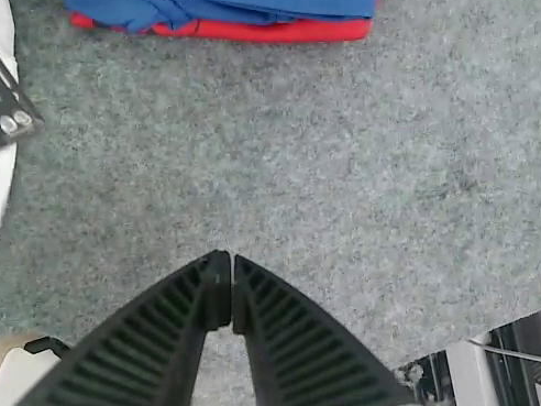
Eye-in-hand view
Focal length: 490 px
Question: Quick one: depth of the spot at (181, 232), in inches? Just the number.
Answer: 10.5

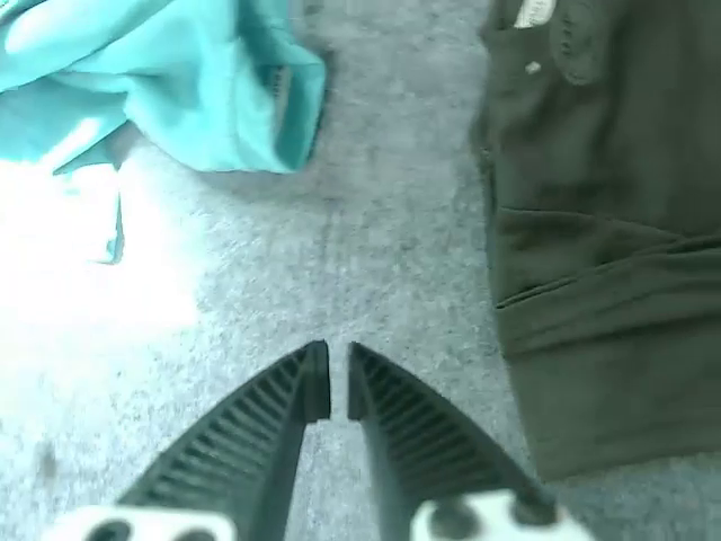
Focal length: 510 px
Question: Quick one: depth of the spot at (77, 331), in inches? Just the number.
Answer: 11.0

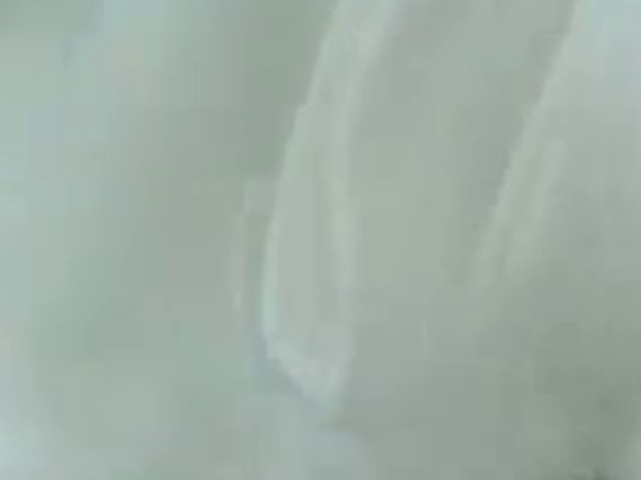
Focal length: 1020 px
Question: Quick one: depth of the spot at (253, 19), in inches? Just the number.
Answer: 4.5

